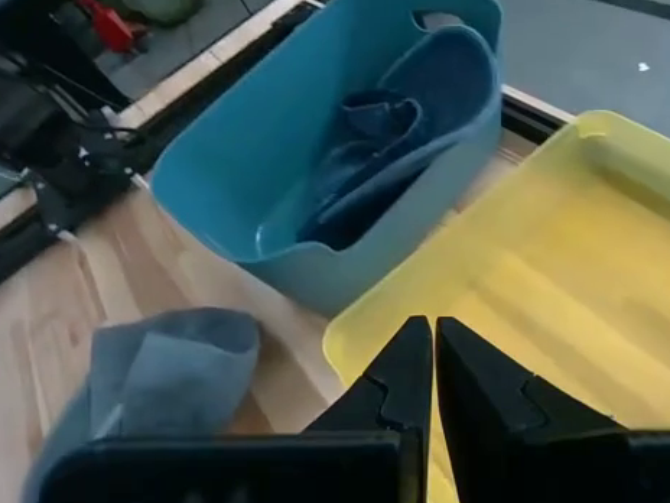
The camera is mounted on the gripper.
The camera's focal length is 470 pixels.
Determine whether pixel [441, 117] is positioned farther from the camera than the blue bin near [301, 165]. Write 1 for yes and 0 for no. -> 0
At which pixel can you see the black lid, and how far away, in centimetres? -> not visible
